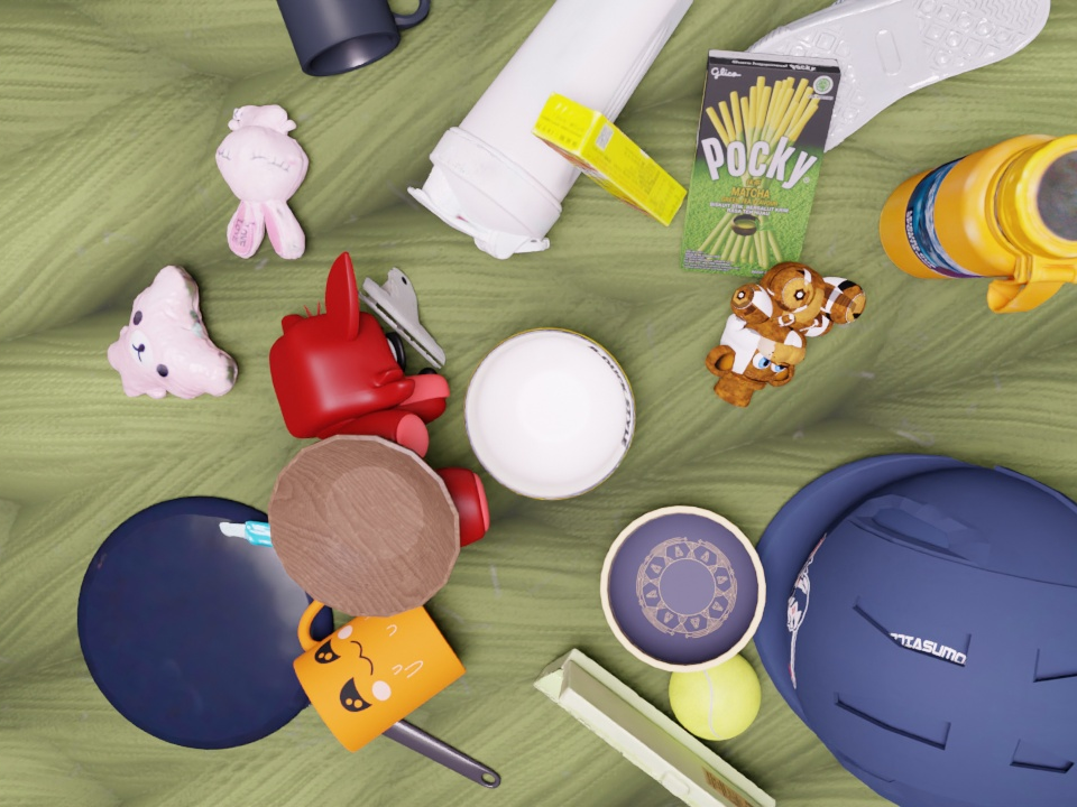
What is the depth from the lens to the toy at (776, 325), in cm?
70.7
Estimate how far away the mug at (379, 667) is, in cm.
74.3
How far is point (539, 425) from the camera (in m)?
0.692
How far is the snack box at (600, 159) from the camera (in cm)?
66.5
